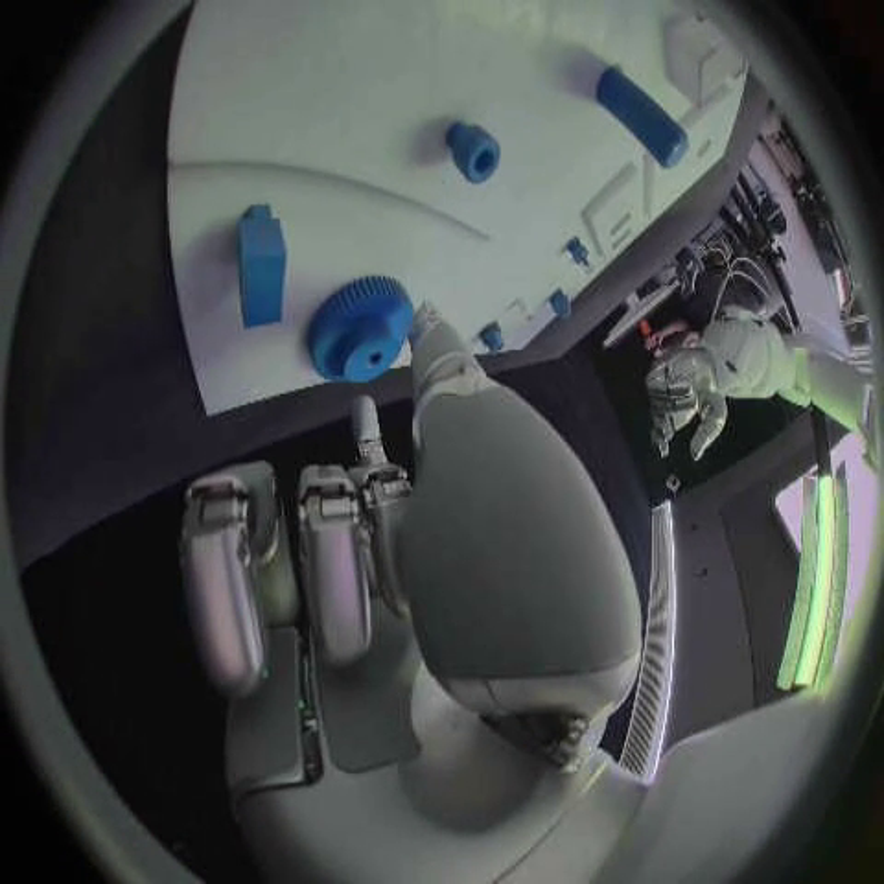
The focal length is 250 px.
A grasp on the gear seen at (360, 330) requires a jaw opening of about 59 mm.
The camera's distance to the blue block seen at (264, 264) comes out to 50 mm.
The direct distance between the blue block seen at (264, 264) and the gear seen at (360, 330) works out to 65 mm.
